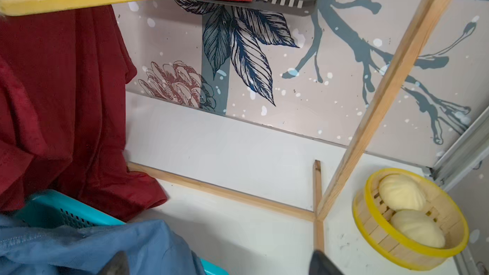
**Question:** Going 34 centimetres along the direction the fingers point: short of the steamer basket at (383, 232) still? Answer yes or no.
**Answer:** No

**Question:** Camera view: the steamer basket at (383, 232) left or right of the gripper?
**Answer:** Right

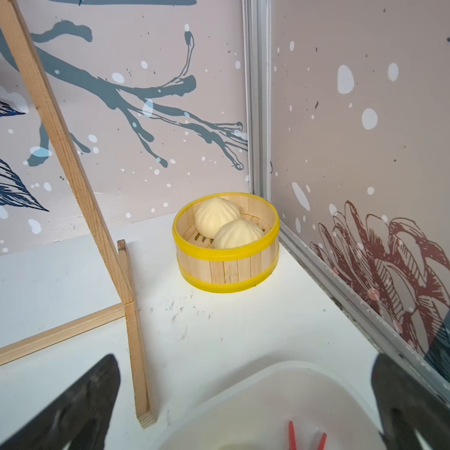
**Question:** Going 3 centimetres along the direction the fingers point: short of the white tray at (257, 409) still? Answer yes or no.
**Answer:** Yes

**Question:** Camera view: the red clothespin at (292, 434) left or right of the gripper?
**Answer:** Right

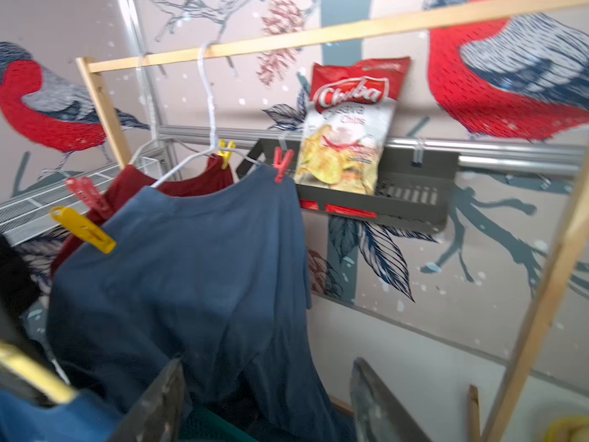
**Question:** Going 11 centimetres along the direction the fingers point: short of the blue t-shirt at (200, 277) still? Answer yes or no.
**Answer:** Yes

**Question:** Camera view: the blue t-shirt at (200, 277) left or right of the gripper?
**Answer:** Left

